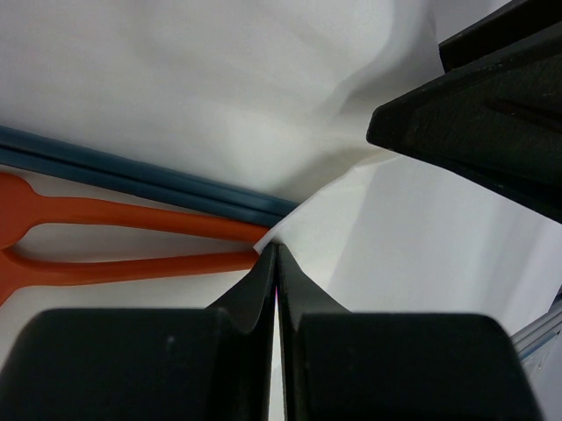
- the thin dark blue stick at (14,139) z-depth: 0.092 metres
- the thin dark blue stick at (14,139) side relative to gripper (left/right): left
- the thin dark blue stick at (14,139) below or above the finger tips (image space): above
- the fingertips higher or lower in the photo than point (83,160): lower
